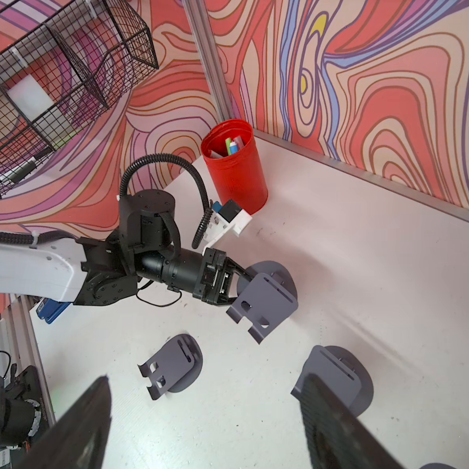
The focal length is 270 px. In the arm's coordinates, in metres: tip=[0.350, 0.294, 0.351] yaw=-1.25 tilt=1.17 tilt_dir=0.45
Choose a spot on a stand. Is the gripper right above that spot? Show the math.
Stand: pixel (266, 302)
Spot straight below the gripper: (286, 450)
Gap right in the picture: about 0.008 m, ignoring height (the point only appears left of the landing spot because of the viewpoint)
Gap up in the picture: about 0.135 m
Picture right, in the arm's axes = (cos(yaw), sin(yaw)) = (cos(-1.25), sin(-1.25)) = (0.315, -0.949)
Picture up, in the arm's axes = (-sin(yaw), cos(yaw)) = (0.949, 0.315)
Move = gap right * picture right + gap up * picture up = 0.008 * (0.315, -0.949) + 0.135 * (0.949, 0.315) = (0.131, 0.035) m
Goal = tip + move = (0.350, 0.294) + (0.131, 0.035) = (0.481, 0.329) m
Length of the move = sqrt(0.131^2 + 0.035^2) = 0.136 m
Lined up (within 0.02 m)? 0.136 >= 0.02, so no
